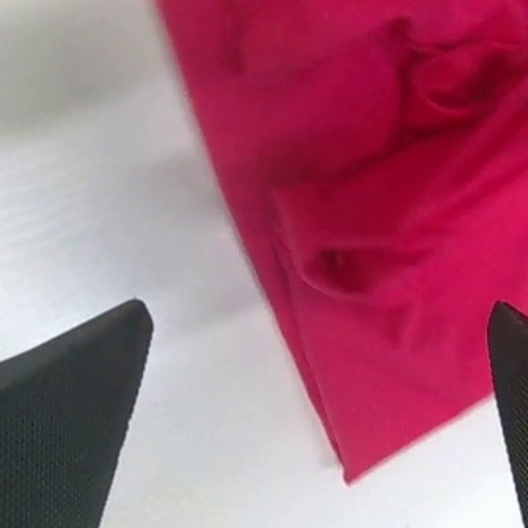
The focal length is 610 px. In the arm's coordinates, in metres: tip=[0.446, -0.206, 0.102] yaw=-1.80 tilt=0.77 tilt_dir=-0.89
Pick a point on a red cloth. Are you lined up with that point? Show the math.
Red cloth: at (407, 96)
Spot straight below the gripper: (203, 227)
Error right in the picture ≈ 0.080 m
Error up in the picture ≈ 0.044 m
Picture right, in the arm's axes = (cos(yaw), sin(yaw)) = (cos(-1.80), sin(-1.80)) = (-0.227, -0.974)
Picture up, in the arm's axes = (-sin(yaw), cos(yaw)) = (0.974, -0.227)
Move = error right × picture right + error up × picture up = 0.080 × (-0.227, -0.974) + 0.044 × (0.974, -0.227) = (0.025, -0.088) m
New position = tip + move = (0.446, -0.206) + (0.025, -0.088) = (0.471, -0.294) m
Length of the move = √(0.025² + (-0.088)²) = 0.091 m
Lined up (within 0.02 m)? 0.091 ≥ 0.02, so no
